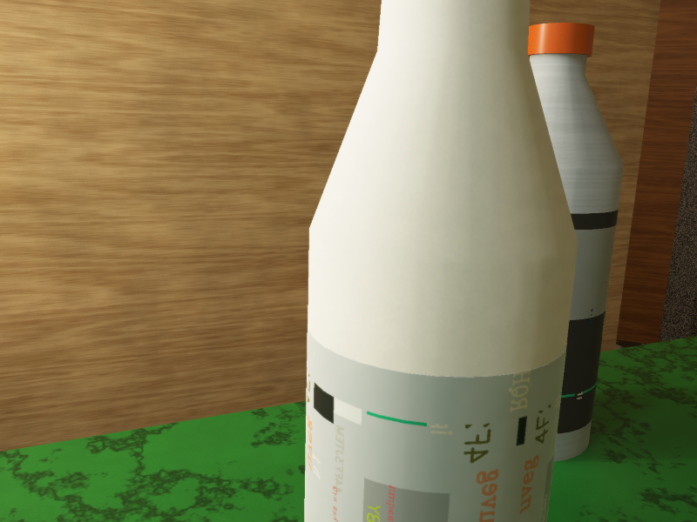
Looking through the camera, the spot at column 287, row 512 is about 26.7cm away.
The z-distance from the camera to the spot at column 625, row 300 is 244.6cm.
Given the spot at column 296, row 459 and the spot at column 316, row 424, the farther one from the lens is the spot at column 296, row 459.
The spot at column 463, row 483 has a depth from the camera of 12.8cm.
